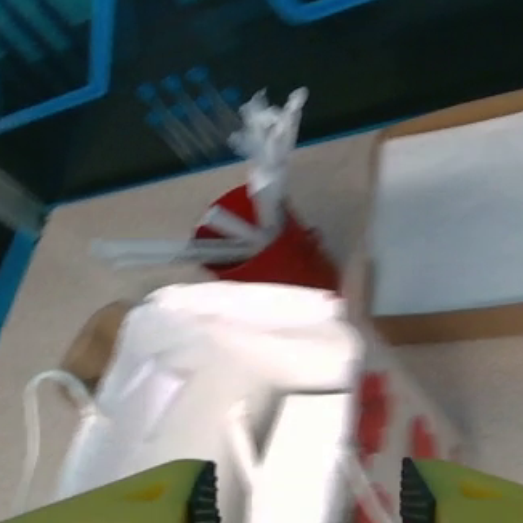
Would the hand remain short of the red holder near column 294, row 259 following a 100 centimetres forward move along its axis?
A) No
B) Yes
Answer: A)
What lateral correction lines the TCP up with the red holder?
Answer: Left: 0.7 centimetres.
